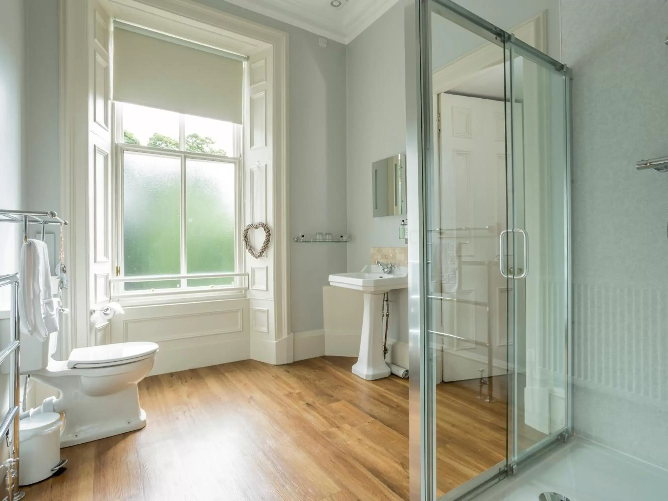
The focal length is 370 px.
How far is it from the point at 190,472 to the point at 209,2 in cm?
350

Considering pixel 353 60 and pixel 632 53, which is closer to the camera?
pixel 632 53

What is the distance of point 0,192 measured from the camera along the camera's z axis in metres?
1.92

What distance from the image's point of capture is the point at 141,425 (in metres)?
2.28

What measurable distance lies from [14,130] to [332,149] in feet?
8.09

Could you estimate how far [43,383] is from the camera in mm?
2284

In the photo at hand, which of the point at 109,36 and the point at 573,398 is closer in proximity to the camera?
the point at 573,398

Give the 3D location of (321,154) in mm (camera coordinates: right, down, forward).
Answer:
(-116, -978, 3764)

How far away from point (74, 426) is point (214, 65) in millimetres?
3081

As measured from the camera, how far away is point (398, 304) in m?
3.35

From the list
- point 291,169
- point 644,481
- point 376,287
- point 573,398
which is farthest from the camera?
point 291,169

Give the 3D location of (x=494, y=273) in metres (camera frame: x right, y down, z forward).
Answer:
(0.70, 0.10, 1.58)

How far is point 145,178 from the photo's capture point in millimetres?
3327

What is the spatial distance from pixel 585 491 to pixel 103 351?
2540 mm

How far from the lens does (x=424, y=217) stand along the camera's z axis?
1.34m

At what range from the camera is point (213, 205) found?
3.62 m

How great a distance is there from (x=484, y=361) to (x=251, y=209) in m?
2.68

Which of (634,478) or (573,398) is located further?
(573,398)

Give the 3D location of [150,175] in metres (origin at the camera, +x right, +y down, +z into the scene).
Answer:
(-1.62, -0.66, 3.35)

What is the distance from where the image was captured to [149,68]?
3251mm

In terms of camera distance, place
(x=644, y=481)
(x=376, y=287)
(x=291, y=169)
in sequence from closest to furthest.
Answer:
(x=644, y=481) → (x=376, y=287) → (x=291, y=169)

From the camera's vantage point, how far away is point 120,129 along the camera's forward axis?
323 cm

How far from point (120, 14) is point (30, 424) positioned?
3.03 m
